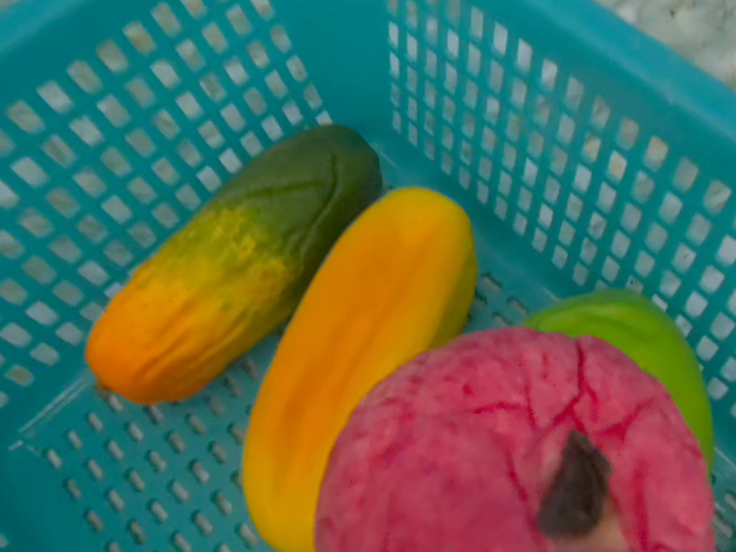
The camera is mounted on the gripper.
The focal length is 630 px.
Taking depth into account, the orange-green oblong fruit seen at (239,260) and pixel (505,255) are 10.3 centimeters apart.
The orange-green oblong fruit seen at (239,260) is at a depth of 23.2 centimeters.
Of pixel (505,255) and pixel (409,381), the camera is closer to pixel (409,381).
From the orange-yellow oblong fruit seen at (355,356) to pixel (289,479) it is 4.0 centimeters.
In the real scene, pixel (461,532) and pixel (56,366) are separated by 23.1 centimeters, point to point.
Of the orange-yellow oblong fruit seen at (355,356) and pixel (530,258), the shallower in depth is the orange-yellow oblong fruit seen at (355,356).
